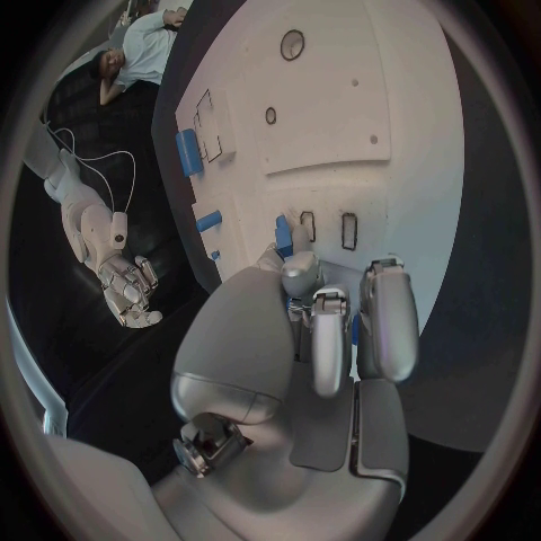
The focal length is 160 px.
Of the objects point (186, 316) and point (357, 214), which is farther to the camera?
point (186, 316)

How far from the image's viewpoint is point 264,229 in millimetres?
182

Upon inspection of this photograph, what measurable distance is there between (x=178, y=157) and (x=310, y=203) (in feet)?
1.098

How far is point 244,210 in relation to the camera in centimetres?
19.3

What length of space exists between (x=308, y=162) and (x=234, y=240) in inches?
5.60

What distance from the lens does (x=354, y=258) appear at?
0.114 m

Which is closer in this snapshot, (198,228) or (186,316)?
(198,228)

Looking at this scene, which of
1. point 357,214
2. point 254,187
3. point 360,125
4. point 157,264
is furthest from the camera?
point 157,264

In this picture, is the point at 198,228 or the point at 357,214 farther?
the point at 198,228

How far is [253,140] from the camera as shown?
5.44 inches

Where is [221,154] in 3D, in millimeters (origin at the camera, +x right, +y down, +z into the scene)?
(-58, -106, 150)

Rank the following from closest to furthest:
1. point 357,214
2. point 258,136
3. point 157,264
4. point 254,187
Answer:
point 357,214 → point 258,136 → point 254,187 → point 157,264

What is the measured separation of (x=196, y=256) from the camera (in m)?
0.437

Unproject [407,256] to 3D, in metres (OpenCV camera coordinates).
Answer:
(0.100, -0.009, 0.088)

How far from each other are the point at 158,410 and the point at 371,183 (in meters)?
0.838

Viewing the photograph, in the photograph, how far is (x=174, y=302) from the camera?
2.744 feet

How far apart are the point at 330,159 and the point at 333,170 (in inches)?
0.42

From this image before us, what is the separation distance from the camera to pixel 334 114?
7.8 centimetres

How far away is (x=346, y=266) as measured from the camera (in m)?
0.121

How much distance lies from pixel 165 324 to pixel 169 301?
13.9cm

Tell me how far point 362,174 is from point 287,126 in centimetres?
6.5

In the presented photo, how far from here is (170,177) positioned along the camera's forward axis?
0.353 m

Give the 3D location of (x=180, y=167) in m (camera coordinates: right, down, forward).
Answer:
(-0.210, -0.192, 0.285)
